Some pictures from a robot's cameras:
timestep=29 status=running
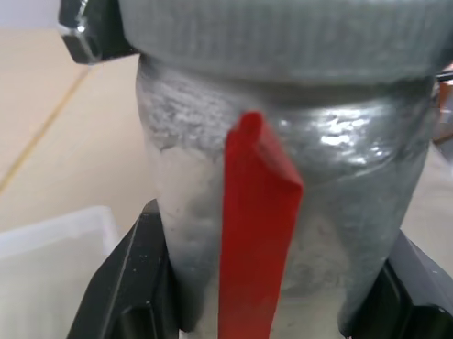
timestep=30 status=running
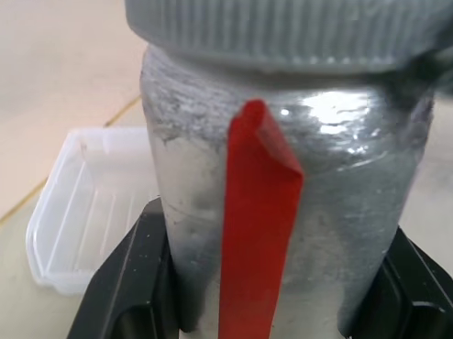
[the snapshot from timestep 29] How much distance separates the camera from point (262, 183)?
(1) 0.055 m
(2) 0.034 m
1
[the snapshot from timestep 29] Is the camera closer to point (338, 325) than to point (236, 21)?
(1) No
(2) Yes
1
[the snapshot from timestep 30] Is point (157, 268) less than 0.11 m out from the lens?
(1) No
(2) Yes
2
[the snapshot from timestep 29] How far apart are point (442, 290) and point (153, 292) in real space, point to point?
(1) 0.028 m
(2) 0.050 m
2
